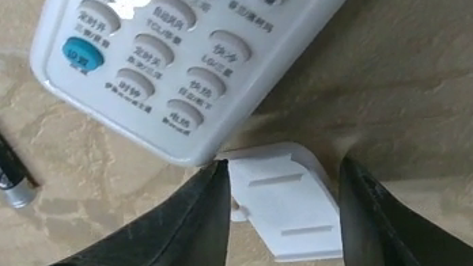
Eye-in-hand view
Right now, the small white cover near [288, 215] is 1.5 centimetres from the gripper tips.
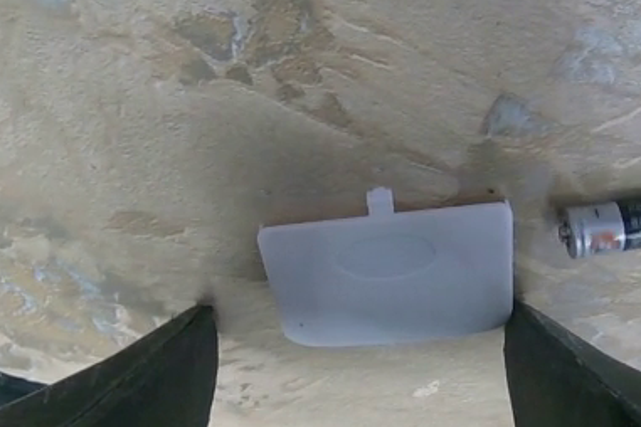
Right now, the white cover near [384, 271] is 1.6 centimetres from the gripper tips.
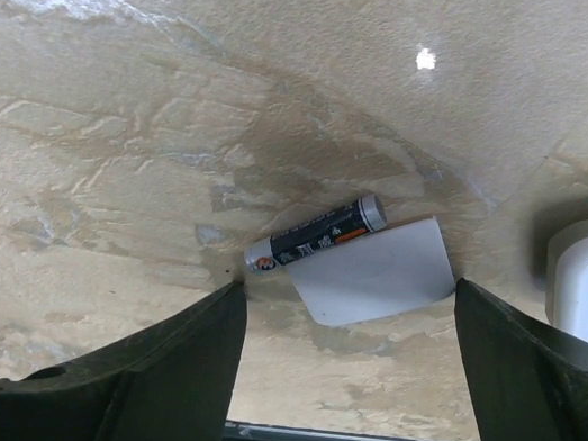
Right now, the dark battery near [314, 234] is 3.0 centimetres from the gripper tips.
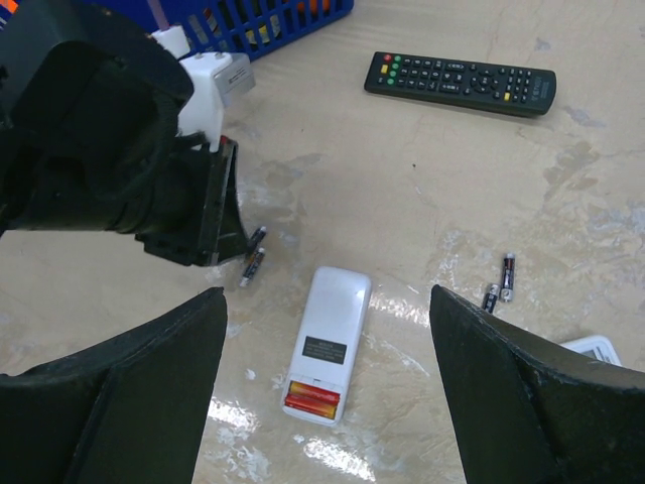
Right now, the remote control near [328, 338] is 20.5 centimetres from the gripper tips.
